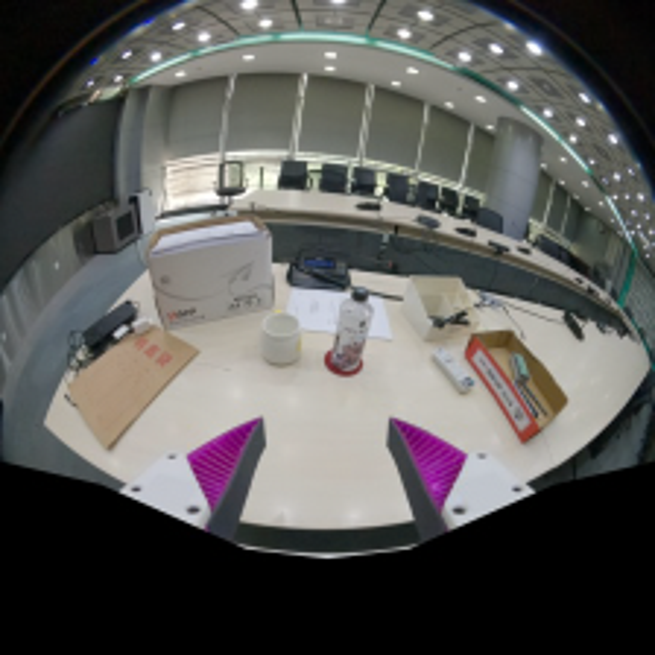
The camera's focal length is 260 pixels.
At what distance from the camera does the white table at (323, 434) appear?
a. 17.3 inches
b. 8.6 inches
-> a. 17.3 inches
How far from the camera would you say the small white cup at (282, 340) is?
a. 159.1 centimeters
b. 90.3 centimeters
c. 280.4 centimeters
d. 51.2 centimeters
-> d. 51.2 centimeters
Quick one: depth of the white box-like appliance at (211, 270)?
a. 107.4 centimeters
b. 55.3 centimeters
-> b. 55.3 centimeters
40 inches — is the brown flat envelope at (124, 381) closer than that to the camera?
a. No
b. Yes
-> b. Yes
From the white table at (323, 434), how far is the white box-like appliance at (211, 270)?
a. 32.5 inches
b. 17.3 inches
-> b. 17.3 inches
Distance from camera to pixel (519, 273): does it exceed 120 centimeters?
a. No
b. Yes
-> b. Yes
